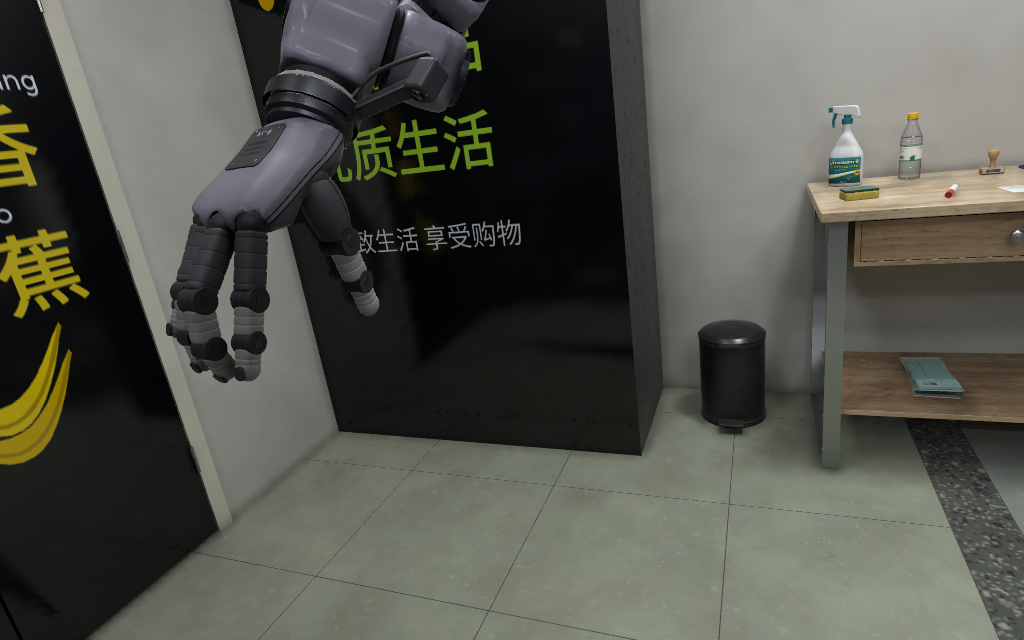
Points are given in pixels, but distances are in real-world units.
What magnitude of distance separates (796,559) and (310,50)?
1779 millimetres

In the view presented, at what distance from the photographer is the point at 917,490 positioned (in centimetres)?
186.9

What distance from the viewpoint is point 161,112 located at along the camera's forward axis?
197.9 cm

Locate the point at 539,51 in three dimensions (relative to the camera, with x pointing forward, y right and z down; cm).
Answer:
(189.8, 8.7, -84.7)

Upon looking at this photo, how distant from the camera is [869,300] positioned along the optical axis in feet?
7.668

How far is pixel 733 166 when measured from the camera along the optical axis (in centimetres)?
235.1

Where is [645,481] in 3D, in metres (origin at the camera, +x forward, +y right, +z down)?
(2.105, 0.467, 0.565)

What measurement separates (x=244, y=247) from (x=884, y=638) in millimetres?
1661

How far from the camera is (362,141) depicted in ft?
7.334

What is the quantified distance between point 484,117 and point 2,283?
1.441m

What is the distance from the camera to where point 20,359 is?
1.589m

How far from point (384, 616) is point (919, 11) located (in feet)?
8.299

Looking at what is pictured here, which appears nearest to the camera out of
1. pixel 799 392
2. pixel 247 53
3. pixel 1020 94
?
pixel 1020 94

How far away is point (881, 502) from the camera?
1.839 meters

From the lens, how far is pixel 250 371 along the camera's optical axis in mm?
354

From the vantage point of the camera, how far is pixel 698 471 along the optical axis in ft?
6.950

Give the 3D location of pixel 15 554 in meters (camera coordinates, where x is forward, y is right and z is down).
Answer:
(1.576, -1.301, 0.614)

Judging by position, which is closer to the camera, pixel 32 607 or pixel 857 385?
pixel 32 607

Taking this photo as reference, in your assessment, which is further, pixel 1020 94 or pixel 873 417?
pixel 873 417

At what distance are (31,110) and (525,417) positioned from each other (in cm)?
182.0

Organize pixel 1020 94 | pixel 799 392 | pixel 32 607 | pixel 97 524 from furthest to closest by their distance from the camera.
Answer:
pixel 799 392, pixel 1020 94, pixel 97 524, pixel 32 607

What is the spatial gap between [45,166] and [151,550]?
1.198 meters
